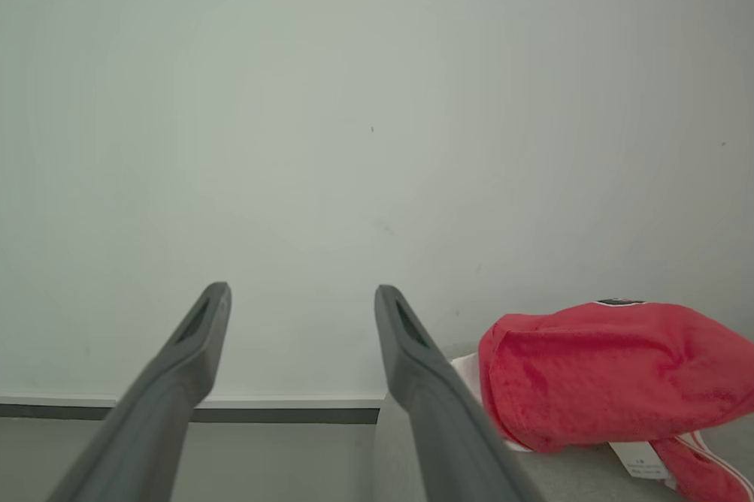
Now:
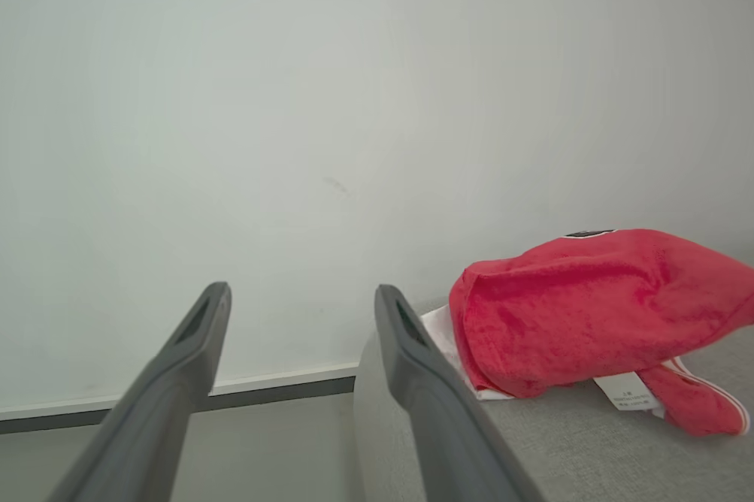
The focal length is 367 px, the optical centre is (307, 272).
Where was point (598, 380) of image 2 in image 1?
[613, 445]
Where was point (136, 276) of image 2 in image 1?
[183, 288]
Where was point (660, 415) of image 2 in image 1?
[672, 486]
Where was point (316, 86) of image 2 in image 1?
[369, 132]
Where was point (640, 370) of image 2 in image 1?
[654, 440]
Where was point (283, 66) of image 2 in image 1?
[340, 111]
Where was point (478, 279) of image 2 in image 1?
[507, 335]
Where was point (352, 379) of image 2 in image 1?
[376, 411]
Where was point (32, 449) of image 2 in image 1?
[65, 436]
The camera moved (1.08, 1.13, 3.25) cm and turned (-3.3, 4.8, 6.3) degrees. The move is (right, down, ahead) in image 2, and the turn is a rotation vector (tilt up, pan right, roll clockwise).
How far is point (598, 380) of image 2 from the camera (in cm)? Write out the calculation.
Match in image 1: (613, 445)
Lens distortion: too large to triangulate
Estimated depth ~ 22.7 cm
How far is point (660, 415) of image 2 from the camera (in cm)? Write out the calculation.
Match in image 1: (672, 486)
Lens distortion: too large to triangulate
Estimated depth ~ 21.9 cm
